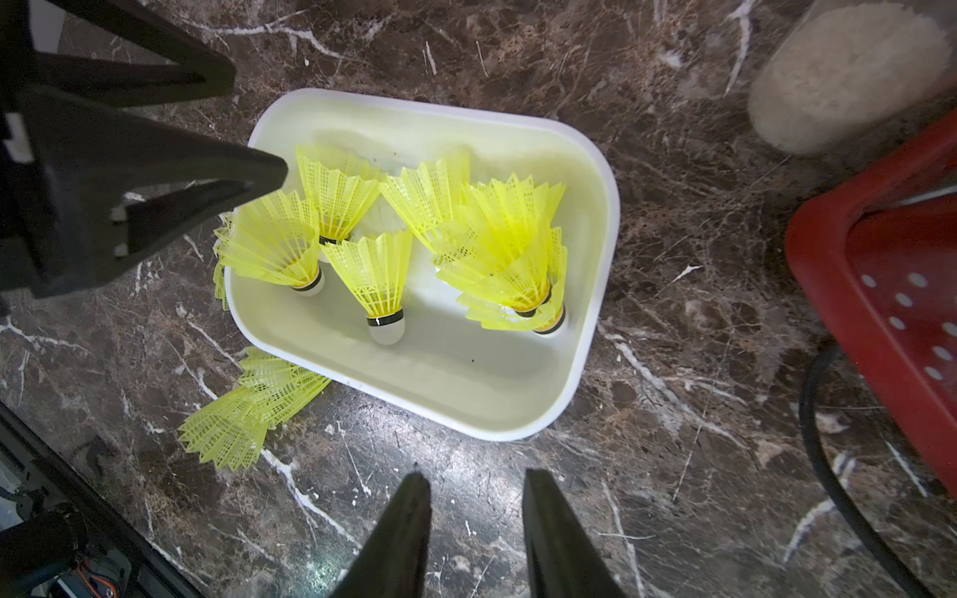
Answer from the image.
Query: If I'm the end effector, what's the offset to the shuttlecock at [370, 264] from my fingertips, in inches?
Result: Left: 2.8 inches, up: 0.3 inches, forward: 5.6 inches.
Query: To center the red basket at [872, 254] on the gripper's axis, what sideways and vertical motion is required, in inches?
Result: Right: 6.9 inches, up: 1.5 inches.
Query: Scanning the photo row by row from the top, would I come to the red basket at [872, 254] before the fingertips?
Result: Yes.
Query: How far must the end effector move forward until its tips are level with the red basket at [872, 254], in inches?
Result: 3.1 inches.
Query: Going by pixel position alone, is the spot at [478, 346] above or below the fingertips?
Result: Above.
